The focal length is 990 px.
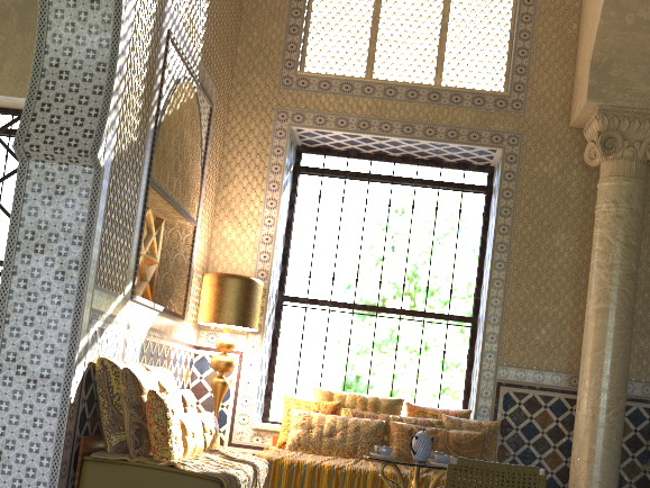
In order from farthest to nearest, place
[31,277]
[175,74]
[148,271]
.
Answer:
[148,271] → [175,74] → [31,277]

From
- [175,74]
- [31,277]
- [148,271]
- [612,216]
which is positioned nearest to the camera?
[31,277]

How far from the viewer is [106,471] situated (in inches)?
321

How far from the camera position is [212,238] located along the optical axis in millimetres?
13136

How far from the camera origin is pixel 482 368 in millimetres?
12648

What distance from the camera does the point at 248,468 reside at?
9471mm

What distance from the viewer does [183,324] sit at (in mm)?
11965

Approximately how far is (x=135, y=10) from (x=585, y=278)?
22.5 feet

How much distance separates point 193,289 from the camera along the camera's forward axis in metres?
12.3

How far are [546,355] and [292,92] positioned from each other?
15.7ft

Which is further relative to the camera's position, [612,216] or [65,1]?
[612,216]

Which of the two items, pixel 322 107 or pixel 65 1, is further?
pixel 322 107

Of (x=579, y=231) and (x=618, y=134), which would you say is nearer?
(x=618, y=134)

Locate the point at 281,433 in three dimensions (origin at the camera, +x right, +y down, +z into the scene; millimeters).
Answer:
(-543, 2342, 12187)

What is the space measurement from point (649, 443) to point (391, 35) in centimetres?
632

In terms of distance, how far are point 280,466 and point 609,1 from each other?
6566 millimetres

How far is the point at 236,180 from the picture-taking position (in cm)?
1325

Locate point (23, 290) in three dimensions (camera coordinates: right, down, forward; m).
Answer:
(-2.44, 0.38, 8.04)

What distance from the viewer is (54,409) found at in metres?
7.88

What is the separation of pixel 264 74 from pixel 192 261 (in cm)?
295

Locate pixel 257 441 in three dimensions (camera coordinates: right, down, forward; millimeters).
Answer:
(-868, 2537, 12672)

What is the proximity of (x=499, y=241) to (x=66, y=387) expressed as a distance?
6.72 m

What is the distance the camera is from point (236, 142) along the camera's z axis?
43.7ft
